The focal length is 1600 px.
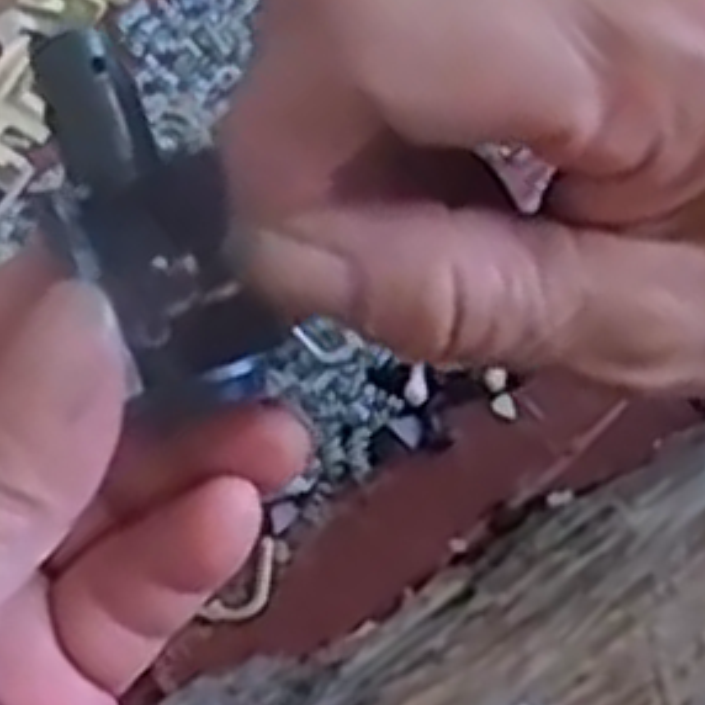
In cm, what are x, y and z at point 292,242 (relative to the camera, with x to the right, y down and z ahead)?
(-0.7, -1.3, 19.4)

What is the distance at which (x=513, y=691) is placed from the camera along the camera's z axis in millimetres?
302

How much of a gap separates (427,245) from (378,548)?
0.437 feet

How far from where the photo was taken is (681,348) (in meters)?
0.201

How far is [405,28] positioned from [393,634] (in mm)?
159

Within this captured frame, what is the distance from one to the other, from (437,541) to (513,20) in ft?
0.533

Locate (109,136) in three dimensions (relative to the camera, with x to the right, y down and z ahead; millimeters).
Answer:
(-32, -28, 207)

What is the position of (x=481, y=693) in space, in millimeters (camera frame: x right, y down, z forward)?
(23, 61, 302)

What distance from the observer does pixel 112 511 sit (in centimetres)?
23.0

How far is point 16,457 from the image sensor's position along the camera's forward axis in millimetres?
193

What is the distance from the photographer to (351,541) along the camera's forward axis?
12.50 inches

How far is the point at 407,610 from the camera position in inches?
12.19

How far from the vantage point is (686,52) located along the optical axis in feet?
0.578

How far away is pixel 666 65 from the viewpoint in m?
0.177

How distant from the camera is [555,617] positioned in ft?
1.008
